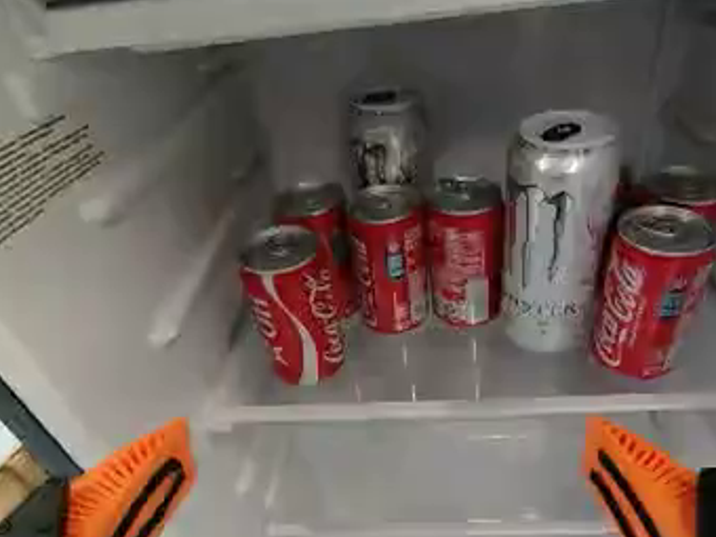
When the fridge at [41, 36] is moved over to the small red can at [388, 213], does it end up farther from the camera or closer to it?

farther

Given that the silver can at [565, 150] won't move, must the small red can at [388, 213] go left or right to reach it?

right

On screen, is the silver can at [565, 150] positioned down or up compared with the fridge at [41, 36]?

down

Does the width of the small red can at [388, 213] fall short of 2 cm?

No

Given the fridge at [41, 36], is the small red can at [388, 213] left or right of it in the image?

right

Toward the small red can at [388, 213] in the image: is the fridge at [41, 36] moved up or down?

down

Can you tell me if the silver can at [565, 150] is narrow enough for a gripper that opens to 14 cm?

Yes

